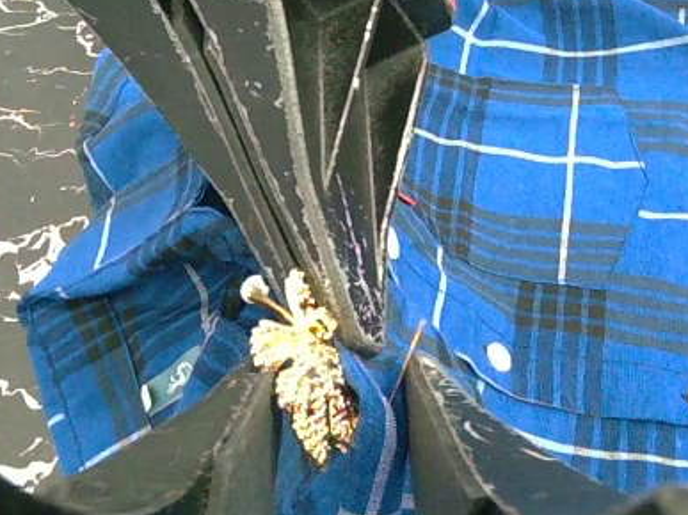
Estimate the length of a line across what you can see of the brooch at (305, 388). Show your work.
Actual size ≈ 3.3 cm
Opposite edges: (286, 308), (324, 465)
Size in the image = sqrt((324 - 286)^2 + (465 - 308)^2) = 162 px
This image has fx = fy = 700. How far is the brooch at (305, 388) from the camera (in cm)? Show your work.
Distance = focal length * actual size / size in the image = 700 * 3.3 / 162 = 14.3 cm
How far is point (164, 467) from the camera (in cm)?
8.5
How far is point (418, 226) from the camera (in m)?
0.325
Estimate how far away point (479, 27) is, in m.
0.393
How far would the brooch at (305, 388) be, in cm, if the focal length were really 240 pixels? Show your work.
Distance = focal length * actual size / size in the image = 240 * 3.3 / 162 = 4.9 cm
